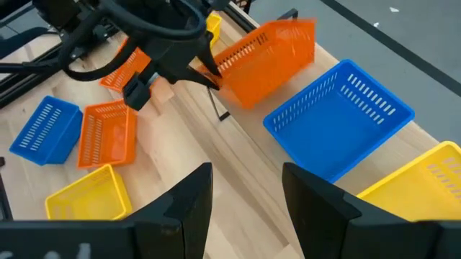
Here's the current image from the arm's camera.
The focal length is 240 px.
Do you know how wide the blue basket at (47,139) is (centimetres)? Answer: approx. 12.7 cm
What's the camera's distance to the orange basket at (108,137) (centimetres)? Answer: approx. 57.8 cm
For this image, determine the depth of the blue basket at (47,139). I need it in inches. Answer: approx. 23.3 in
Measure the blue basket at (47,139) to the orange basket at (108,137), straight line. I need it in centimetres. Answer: approx. 16.6 cm
